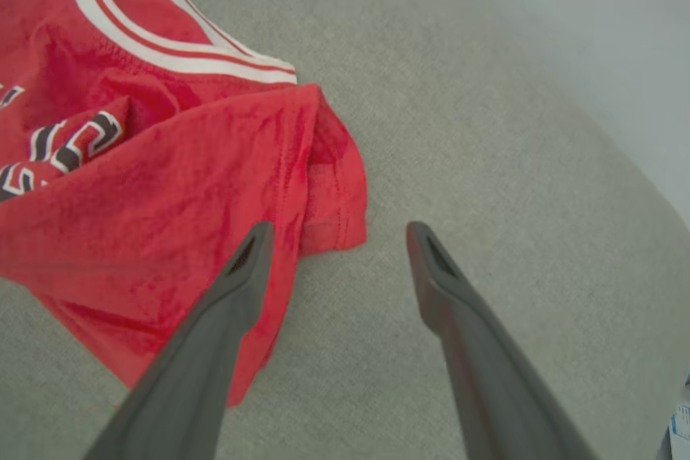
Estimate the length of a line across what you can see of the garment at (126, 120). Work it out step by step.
True size: about 17.3 cm
Edge pixels: (5, 277), (205, 18)
Size in the image = sqrt((205 - 5)^2 + (277 - 18)^2) = 327 px
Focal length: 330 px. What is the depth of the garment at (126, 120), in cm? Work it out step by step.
Distance from the camera = focal length * true size / size in the image = 330 * 17.3 / 327 = 17.5 cm
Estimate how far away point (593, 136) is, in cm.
30.2
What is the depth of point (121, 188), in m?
0.148
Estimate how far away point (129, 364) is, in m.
0.168
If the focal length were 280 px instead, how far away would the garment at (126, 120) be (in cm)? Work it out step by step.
Distance from the camera = focal length * true size / size in the image = 280 * 17.3 / 327 = 14.8 cm
